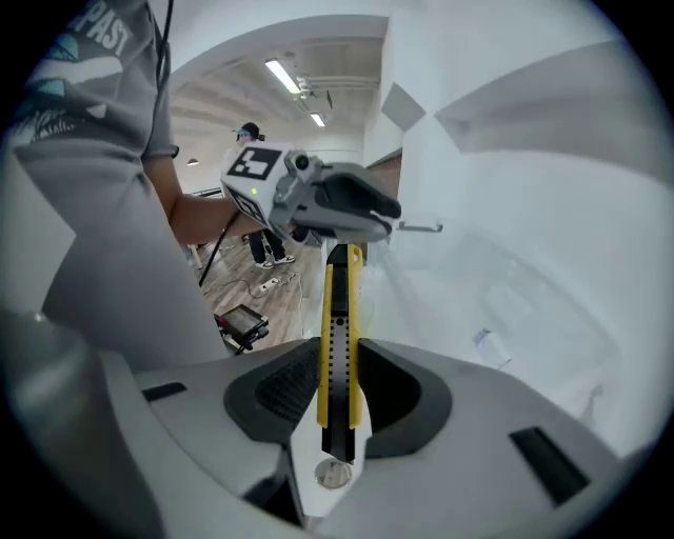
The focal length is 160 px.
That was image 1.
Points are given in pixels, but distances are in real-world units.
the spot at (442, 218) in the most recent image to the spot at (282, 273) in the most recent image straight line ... 184.6 cm
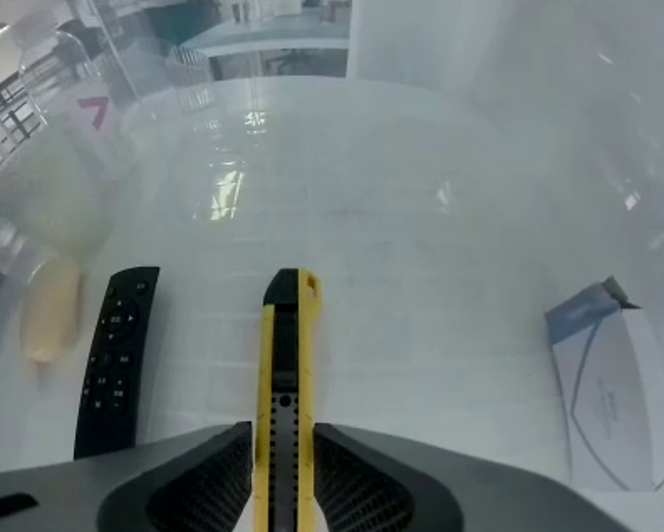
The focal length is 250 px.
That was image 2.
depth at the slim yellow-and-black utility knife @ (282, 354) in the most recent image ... 10.9 cm
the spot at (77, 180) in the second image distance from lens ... 15.8 cm
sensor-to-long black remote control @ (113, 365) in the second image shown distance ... 9.8 cm
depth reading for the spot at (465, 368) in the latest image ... 14.2 cm
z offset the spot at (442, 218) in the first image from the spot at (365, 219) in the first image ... 34.5 cm
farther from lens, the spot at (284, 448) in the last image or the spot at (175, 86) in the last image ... The spot at (175, 86) in the last image
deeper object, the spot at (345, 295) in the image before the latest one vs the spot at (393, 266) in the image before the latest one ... The spot at (393, 266) in the image before the latest one
